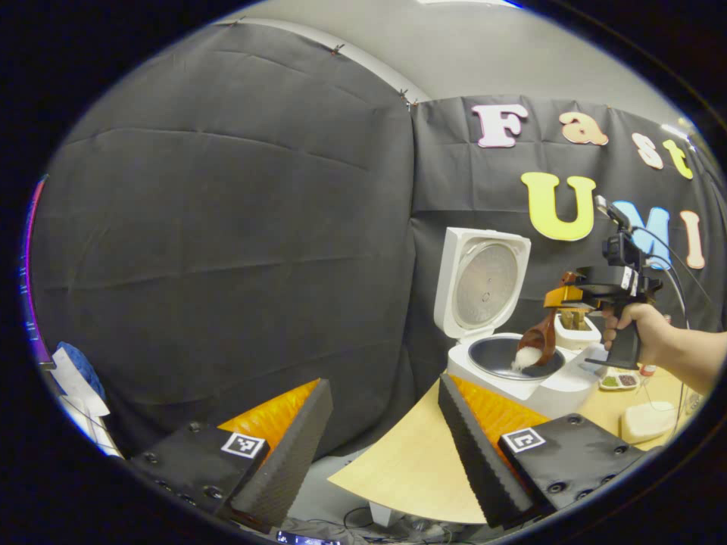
### i need the depth for point (309, 133)
70.0 centimetres.

### From this vantage point, how far off is the white rice cooker located at (559, 390)?
21.3 centimetres.

### For the log: distance between the white rice cooker located at (559, 390) and the wooden spoon located at (539, 341)?
19.3 centimetres.

### quick q: point (497, 273) farther from cam than the wooden spoon located at (539, 341)? Answer yes or no.
Yes.

### Of point (409, 123) and point (343, 184), which lies nearer to the camera?
Point (343, 184).

